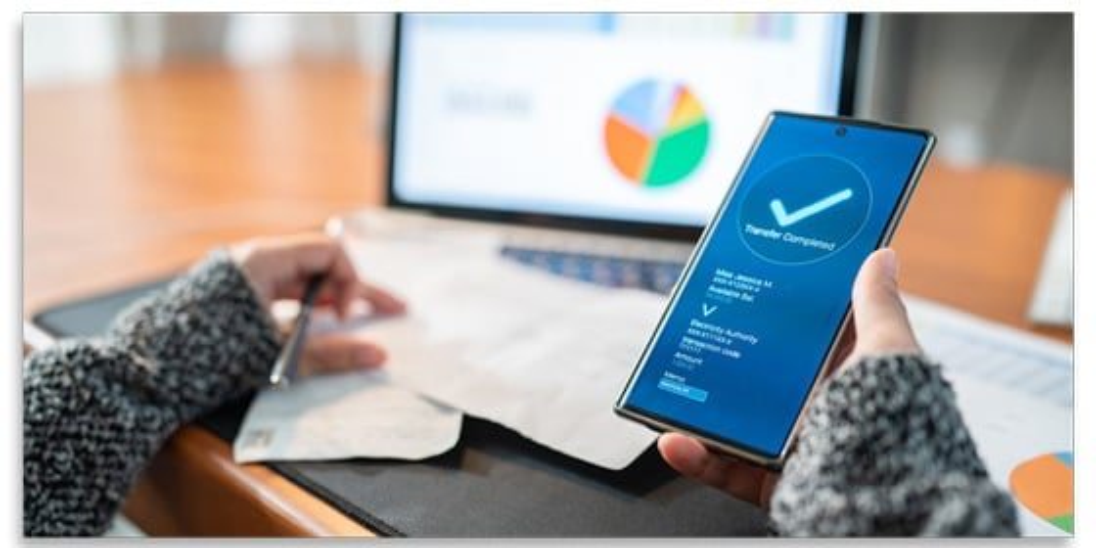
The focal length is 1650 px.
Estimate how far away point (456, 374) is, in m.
0.894
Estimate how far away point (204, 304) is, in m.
0.886
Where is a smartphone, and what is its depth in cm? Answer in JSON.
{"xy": [776, 284], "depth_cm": 77.6}
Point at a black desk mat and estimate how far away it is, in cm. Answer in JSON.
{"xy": [480, 476], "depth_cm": 79.8}
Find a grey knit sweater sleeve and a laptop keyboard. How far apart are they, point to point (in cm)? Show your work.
Grey knit sweater sleeve: at (134, 394), depth ≈ 85.0 cm
Laptop keyboard: at (601, 269), depth ≈ 105.6 cm
Gap across the image ≈ 25.6 cm
Depth gap = 105.6 - 85.0 = 20.6 cm
Straight-line distance = √(gap across the image² + depth gap²) = √(25.6² + 20.6²) = 32.9 cm
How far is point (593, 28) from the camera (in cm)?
102.3
